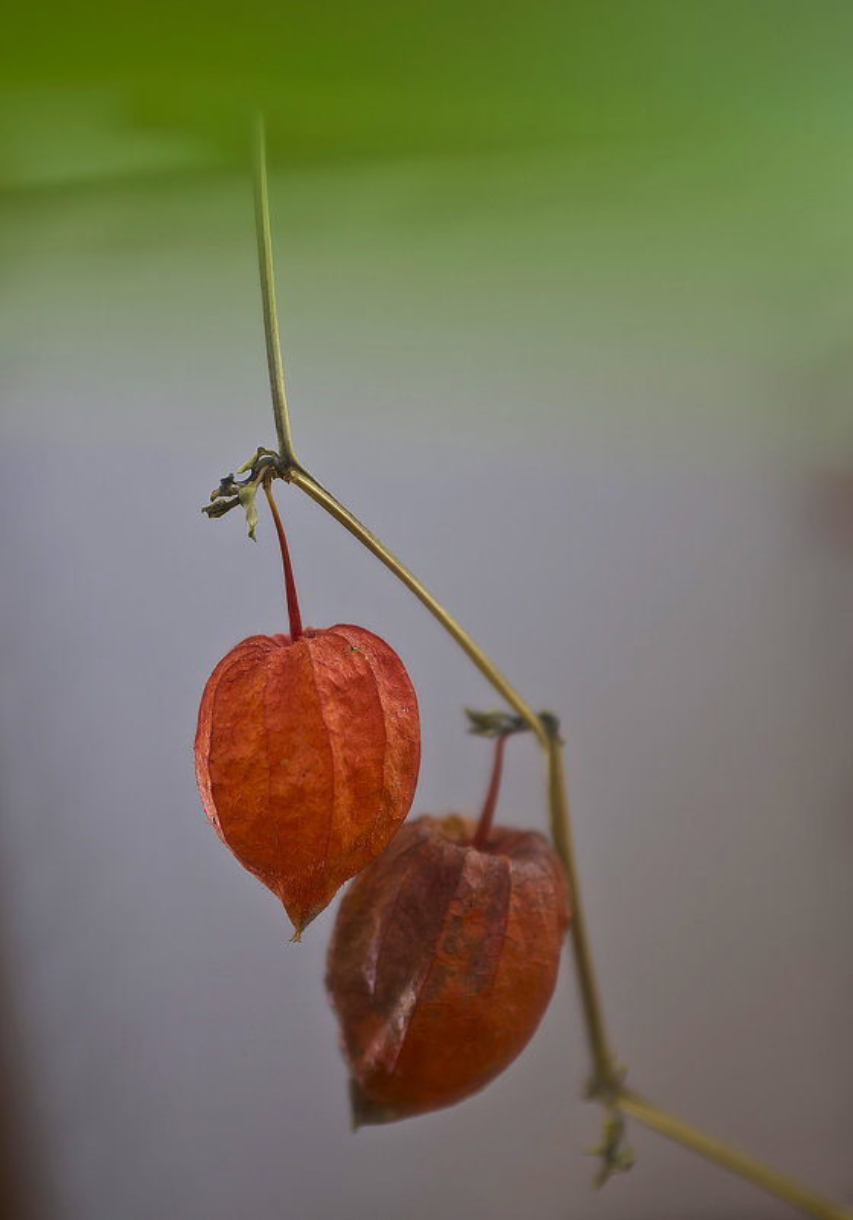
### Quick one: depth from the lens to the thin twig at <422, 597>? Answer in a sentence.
From the lens, the thin twig at <422, 597> is about 255 millimeters away.

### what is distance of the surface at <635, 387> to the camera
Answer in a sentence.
The z-distance from the camera to the surface at <635, 387> is 297 millimeters.

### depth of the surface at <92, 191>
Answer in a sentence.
Measured from the camera, the surface at <92, 191> is 271 millimeters away.

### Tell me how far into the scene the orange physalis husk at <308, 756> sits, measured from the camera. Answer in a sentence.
The camera sees the orange physalis husk at <308, 756> at a depth of 229 millimeters.

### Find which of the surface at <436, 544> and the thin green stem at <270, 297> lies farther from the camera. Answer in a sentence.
Between the thin green stem at <270, 297> and the surface at <436, 544>, the one that lies farther from the camera is the surface at <436, 544>.

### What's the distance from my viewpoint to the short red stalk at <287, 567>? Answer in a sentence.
The short red stalk at <287, 567> lies at roughly 241 millimeters from the camera.

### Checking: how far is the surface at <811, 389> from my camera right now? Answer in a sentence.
In this image, the depth of the surface at <811, 389> is roughly 295 millimeters.

